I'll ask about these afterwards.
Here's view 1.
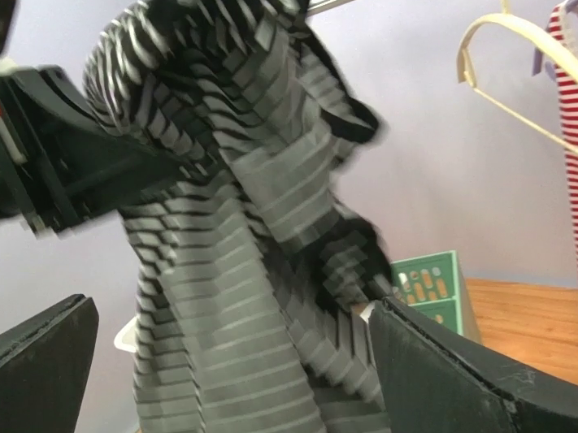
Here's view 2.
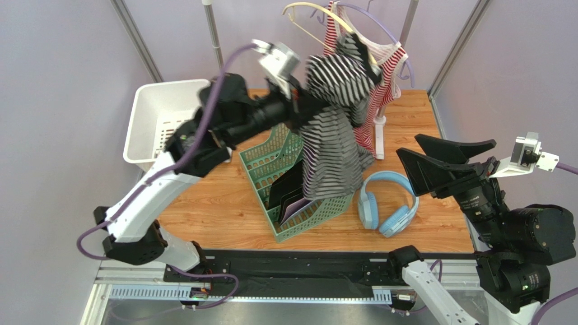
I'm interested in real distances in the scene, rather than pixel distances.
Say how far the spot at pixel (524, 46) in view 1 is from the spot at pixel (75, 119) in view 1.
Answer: 62.1 cm
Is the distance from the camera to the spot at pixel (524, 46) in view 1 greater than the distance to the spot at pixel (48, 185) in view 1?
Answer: Yes
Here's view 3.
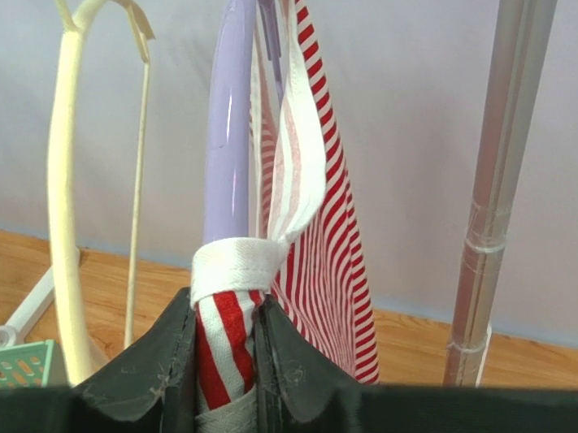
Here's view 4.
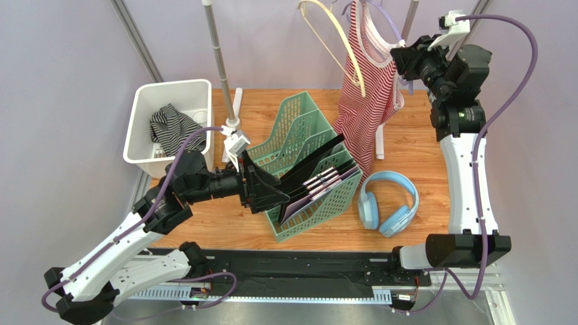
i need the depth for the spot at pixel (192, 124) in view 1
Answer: 29.1 cm
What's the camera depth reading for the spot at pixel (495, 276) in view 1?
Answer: 95.2 cm
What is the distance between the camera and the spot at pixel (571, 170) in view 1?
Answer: 63.1 cm
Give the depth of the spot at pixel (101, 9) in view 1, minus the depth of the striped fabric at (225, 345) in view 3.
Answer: 83.3 cm
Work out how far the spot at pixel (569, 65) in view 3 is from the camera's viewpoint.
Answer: 43.6 cm
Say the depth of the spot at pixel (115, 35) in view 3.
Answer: 53.4 cm
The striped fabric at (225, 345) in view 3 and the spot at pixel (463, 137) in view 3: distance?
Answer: 43.7 cm
